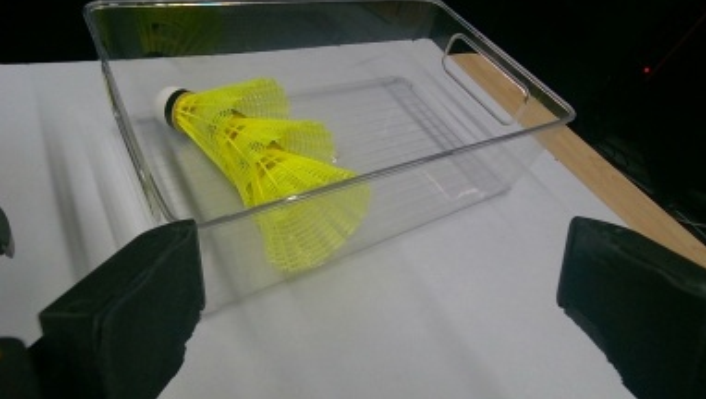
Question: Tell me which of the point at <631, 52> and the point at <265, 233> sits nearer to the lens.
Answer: point at <265, 233>

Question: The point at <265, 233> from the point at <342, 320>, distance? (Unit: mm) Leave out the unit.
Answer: 77

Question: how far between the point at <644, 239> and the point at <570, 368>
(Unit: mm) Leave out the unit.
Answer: 190

